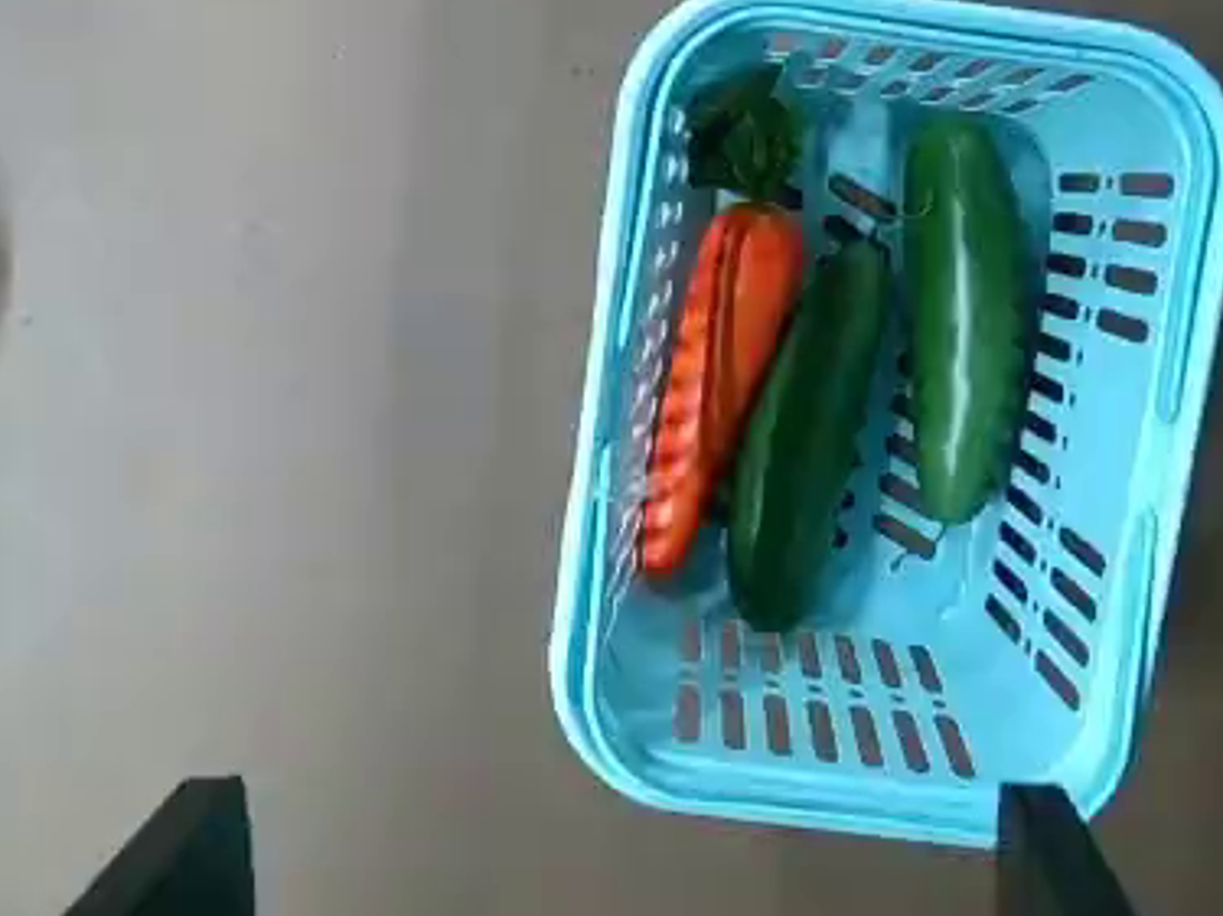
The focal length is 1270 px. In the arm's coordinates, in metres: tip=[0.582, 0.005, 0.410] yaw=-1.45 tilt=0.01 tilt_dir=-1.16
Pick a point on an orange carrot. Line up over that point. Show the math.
Orange carrot: at (719, 376)
Going straight down, the gripper lands at: (679, 380)
Offset right in the picture ≈ 0.016 m
Offset up in the picture ≈ 0.002 m
Picture right, in the arm's axes = (cos(yaw), sin(yaw)) = (cos(-1.45), sin(-1.45)) = (0.121, -0.993)
Picture up, in the arm's axes = (-sin(yaw), cos(yaw)) = (0.993, 0.121)
Move = offset right · picture right + offset up · picture up = 0.016 · (0.121, -0.993) + 0.002 · (0.993, 0.121) = (0.004, -0.016) m
Goal = tip + move = (0.582, 0.005) + (0.004, -0.016) = (0.586, -0.011) m
Length of the move = √(0.004² + (-0.016)²) = 0.016 m
Lined up already (within 0.02 m)? 0.016 < 0.02, so yes
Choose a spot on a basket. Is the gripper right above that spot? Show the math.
Basket: at (911, 396)
Going straight down, the gripper lands at: (679, 380)
Offset right in the picture ≈ 0.100 m
Offset up in the picture ≈ -0.009 m
Picture right, in the arm's axes = (cos(yaw), sin(yaw)) = (cos(-1.45), sin(-1.45)) = (0.121, -0.993)
Picture up, in the arm's axes = (-sin(yaw), cos(yaw)) = (0.993, 0.121)
Move = offset right · picture right + offset up · picture up = 0.100 · (0.121, -0.993) + (-0.009) · (0.993, 0.121) = (0.003, -0.100) m
Goal = tip + move = (0.582, 0.005) + (0.003, -0.100) = (0.585, -0.095) m
Length of the move = √(0.003² + (-0.100)²) = 0.100 m
Lined up (within 0.02 m)? 0.100 ≥ 0.02, so no
